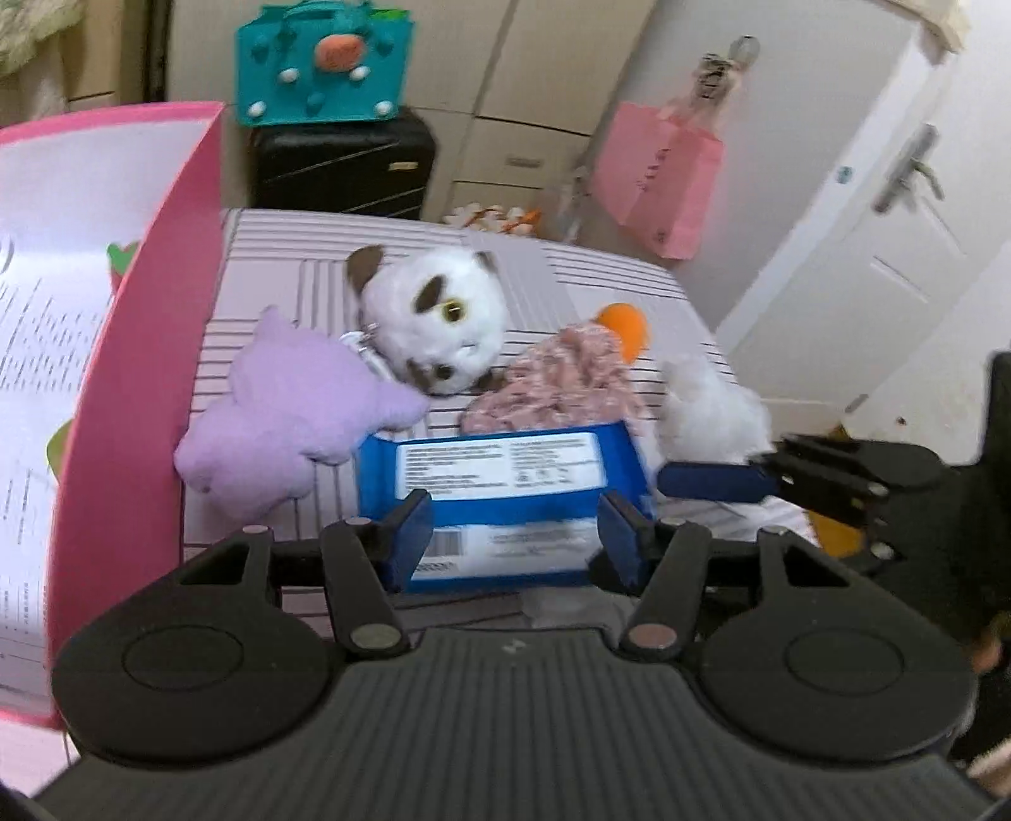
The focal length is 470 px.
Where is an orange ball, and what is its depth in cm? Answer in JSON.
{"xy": [625, 326], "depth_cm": 30.7}
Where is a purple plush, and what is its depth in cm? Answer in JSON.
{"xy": [290, 417], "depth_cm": 18.3}
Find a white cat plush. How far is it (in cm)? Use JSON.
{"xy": [436, 315], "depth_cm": 20.8}
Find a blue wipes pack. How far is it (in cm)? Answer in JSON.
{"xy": [505, 487], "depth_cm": 20.0}
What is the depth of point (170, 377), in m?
0.16
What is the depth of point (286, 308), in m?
0.26
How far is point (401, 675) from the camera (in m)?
0.05
